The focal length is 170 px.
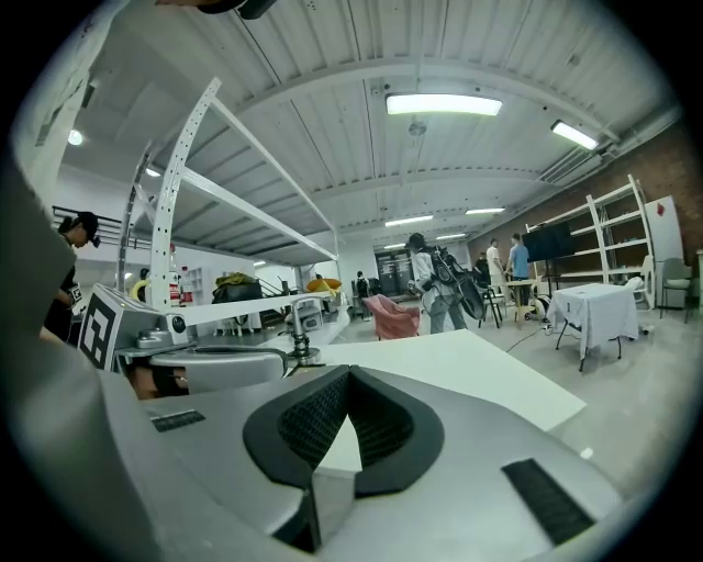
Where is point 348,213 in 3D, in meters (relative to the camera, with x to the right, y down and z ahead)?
(-0.083, -1.611, 3.836)

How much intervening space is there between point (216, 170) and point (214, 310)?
91.1cm

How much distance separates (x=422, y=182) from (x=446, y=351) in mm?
2925

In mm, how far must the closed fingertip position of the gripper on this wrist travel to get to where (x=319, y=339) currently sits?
1453

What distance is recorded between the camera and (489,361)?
0.359 metres

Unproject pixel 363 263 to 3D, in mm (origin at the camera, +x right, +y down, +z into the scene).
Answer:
(310, -466, 4720)

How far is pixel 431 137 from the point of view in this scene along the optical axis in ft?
5.547

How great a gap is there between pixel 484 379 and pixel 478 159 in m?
3.383

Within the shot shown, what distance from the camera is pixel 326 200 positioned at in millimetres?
2879

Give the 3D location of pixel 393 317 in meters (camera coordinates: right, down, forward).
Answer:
(0.514, 0.465, 1.992)

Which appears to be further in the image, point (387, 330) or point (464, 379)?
point (387, 330)

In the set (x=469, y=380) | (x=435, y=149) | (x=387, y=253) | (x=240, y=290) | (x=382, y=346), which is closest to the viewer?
(x=469, y=380)

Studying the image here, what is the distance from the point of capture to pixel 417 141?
1769 millimetres

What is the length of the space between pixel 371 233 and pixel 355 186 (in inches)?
83.45

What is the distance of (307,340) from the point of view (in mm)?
626

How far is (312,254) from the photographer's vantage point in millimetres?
1617

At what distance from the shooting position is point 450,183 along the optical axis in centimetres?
278.9

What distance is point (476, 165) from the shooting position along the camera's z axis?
218.4 cm

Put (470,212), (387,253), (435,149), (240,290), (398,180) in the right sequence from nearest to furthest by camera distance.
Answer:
1. (240,290)
2. (435,149)
3. (398,180)
4. (470,212)
5. (387,253)

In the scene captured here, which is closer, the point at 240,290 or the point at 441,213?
the point at 240,290

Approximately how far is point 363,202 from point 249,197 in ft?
8.916

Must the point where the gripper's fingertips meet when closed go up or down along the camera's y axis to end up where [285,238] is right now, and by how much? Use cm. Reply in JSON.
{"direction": "up", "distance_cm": 34.2}

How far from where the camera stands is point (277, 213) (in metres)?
1.462

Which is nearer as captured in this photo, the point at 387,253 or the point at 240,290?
the point at 240,290

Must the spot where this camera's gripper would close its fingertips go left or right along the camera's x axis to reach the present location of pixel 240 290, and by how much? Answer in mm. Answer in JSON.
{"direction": "left", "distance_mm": 662}

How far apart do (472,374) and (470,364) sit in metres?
0.054

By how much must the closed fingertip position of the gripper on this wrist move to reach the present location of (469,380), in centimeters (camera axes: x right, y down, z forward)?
(28.9, 18.8, 20.8)
